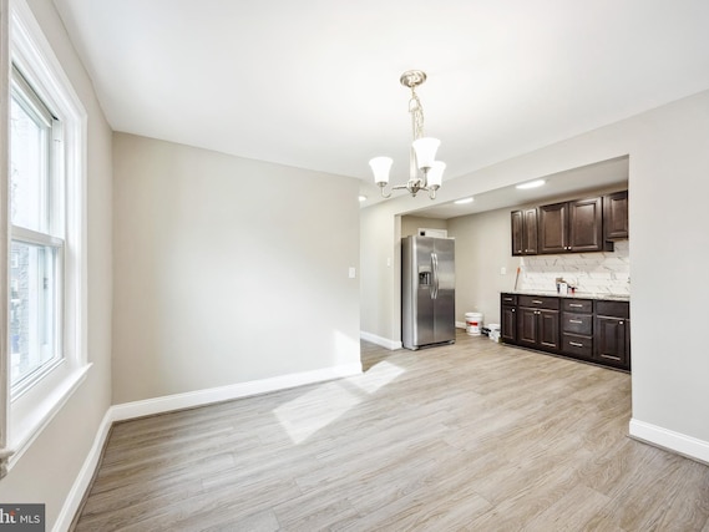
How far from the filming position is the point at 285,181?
11.8 feet

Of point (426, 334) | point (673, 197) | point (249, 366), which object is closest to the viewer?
point (673, 197)

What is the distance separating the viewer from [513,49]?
69.5 inches

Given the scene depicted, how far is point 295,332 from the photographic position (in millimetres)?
3619

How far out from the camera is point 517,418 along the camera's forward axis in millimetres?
2738

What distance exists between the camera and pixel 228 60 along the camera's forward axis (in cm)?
188

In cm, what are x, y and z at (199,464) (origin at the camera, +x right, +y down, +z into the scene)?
(-104, 134, 215)

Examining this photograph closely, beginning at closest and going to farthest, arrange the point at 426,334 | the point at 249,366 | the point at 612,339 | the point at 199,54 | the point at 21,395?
the point at 21,395, the point at 199,54, the point at 249,366, the point at 612,339, the point at 426,334

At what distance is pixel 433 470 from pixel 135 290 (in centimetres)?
281

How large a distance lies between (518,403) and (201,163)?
3862mm

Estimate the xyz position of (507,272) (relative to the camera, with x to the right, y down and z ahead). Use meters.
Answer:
(2.89, 0.12, 5.93)

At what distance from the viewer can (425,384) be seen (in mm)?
3564

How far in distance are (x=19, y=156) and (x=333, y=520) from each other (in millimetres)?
2324

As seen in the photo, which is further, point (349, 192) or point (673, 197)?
point (349, 192)

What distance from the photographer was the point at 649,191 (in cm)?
236

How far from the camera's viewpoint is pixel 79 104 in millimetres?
1820

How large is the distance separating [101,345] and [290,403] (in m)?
1.65

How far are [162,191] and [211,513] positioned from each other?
2581 mm

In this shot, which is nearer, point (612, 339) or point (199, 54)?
point (199, 54)

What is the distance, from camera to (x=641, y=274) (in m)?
2.42

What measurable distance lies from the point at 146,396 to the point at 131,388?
0.49 feet

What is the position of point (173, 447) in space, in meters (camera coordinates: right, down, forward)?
(-1.33, 1.34, 2.35)

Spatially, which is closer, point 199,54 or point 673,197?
point 199,54
